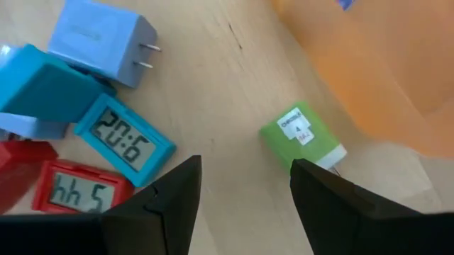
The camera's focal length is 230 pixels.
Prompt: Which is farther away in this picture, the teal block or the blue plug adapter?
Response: The blue plug adapter

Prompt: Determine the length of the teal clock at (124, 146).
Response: 60 millimetres

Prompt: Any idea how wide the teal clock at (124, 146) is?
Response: 35 millimetres

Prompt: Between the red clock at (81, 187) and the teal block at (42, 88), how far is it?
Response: 67 millimetres

